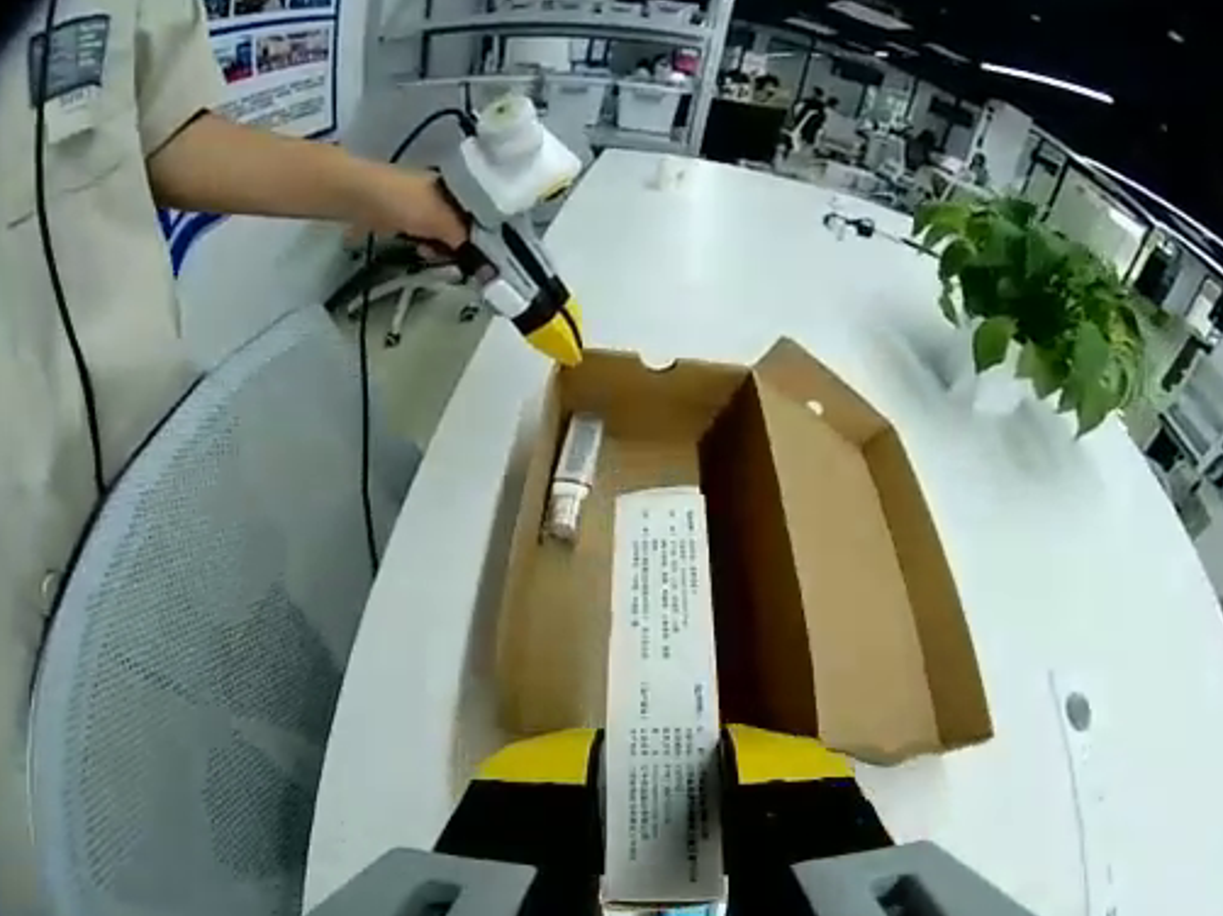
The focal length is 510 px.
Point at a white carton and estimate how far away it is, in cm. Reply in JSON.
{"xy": [663, 697], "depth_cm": 11.6}
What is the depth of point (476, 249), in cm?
29.6
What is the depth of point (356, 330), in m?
1.768
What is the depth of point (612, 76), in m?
1.637
